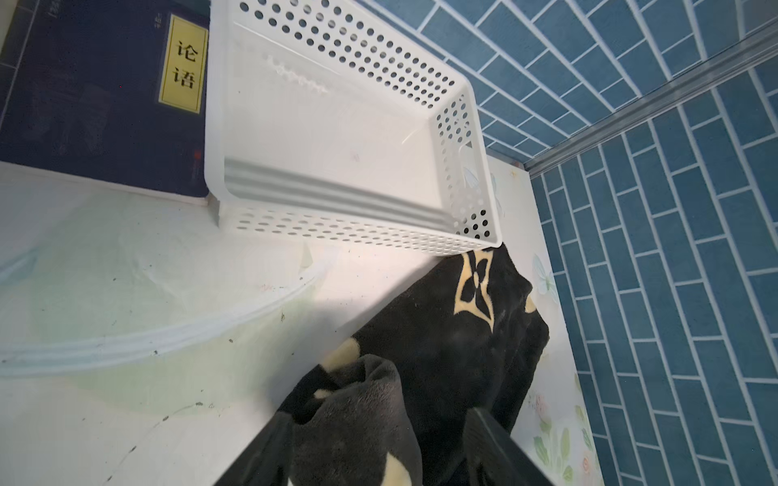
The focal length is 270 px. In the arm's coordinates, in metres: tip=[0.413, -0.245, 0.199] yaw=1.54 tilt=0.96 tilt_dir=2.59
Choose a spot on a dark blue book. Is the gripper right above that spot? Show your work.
Dark blue book: pixel (83, 104)
Where the gripper would land: (259, 371)
Error right in the picture: about -0.155 m
Error up in the picture: about 0.186 m
Picture right, in the arm's axes = (cos(yaw), sin(yaw)) = (cos(1.54), sin(1.54)) = (0.031, 1.000)
Picture up, in the arm's axes = (-sin(yaw), cos(yaw)) = (-1.000, 0.031)
Move = error right * picture right + error up * picture up = -0.155 * (0.031, 1.000) + 0.186 * (-1.000, 0.031) = (-0.191, -0.149) m
Target = tip + move = (0.413, -0.245) + (-0.191, -0.149) = (0.222, -0.394) m
Length of the move = sqrt((-0.191)^2 + (-0.149)^2) = 0.242 m
Lined up (within 0.02 m)? 0.242 >= 0.02, so no
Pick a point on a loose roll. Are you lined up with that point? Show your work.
Loose roll: pixel (358, 420)
Where the gripper would land: (259, 371)
Error right in the picture: about 0.050 m
Error up in the picture: about -0.027 m
Picture right, in the arm's axes = (cos(yaw), sin(yaw)) = (cos(1.54), sin(1.54)) = (0.031, 1.000)
Picture up, in the arm's axes = (-sin(yaw), cos(yaw)) = (-1.000, 0.031)
Move = error right * picture right + error up * picture up = 0.050 * (0.031, 1.000) + (-0.027) * (-1.000, 0.031) = (0.029, 0.049) m
Target = tip + move = (0.413, -0.245) + (0.029, 0.049) = (0.442, -0.196) m
Length of the move = sqrt(0.029^2 + 0.049^2) = 0.057 m
Lined up (within 0.02 m)? 0.057 >= 0.02, so no
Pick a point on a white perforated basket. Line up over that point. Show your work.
White perforated basket: pixel (336, 198)
Where the gripper would land: (259, 371)
Error right in the picture: about 0.058 m
Error up in the picture: about 0.174 m
Picture right, in the arm's axes = (cos(yaw), sin(yaw)) = (cos(1.54), sin(1.54)) = (0.031, 1.000)
Picture up, in the arm's axes = (-sin(yaw), cos(yaw)) = (-1.000, 0.031)
Move = error right * picture right + error up * picture up = 0.058 * (0.031, 1.000) + 0.174 * (-1.000, 0.031) = (-0.172, 0.063) m
Target = tip + move = (0.413, -0.245) + (-0.172, 0.063) = (0.241, -0.182) m
Length of the move = sqrt((-0.172)^2 + 0.063^2) = 0.183 m
Lined up to begin with (within 0.02 m)? 0.183 >= 0.02, so no
